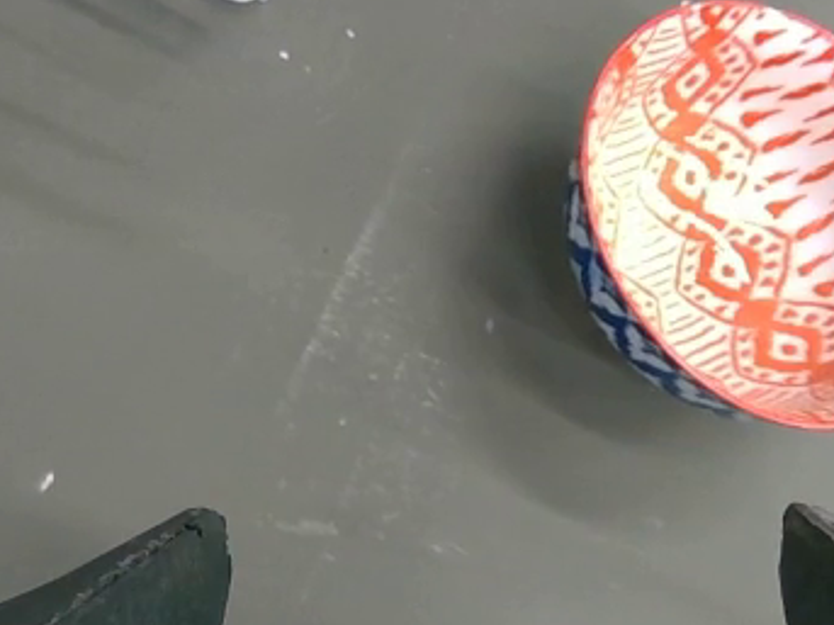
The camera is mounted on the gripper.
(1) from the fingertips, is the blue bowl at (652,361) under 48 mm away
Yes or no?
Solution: no
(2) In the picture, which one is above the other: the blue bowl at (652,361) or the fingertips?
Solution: the blue bowl at (652,361)
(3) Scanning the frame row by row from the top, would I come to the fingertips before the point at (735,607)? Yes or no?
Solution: yes
